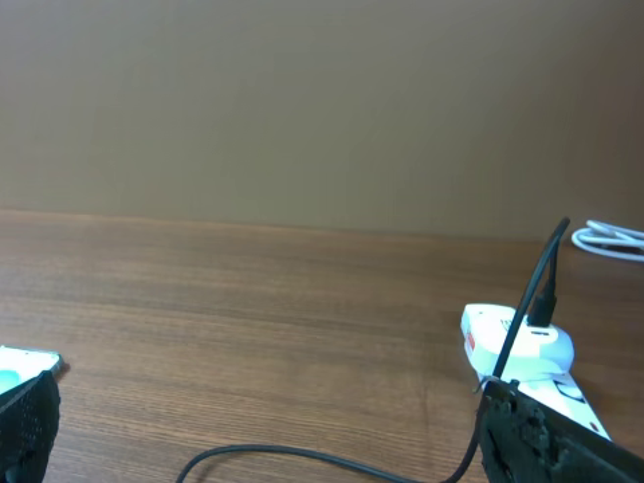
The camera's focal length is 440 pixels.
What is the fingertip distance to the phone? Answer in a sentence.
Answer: From the fingertips, the distance to the phone comes to 34.9 cm.
